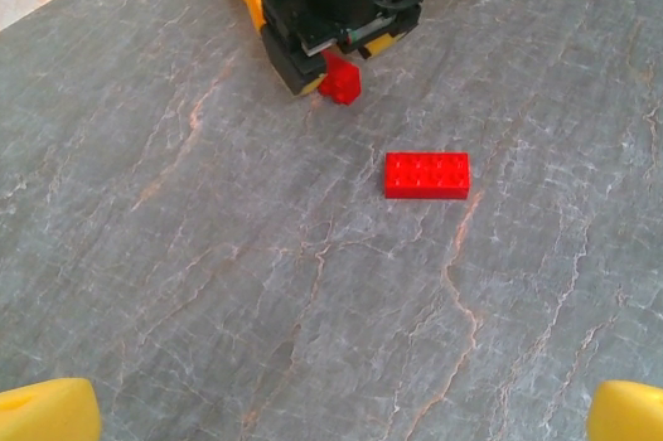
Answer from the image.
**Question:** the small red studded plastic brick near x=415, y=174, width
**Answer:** 0.036m

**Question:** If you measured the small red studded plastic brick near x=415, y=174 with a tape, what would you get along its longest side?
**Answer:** 0.063m

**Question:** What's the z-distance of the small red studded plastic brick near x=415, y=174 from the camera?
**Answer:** 0.378m

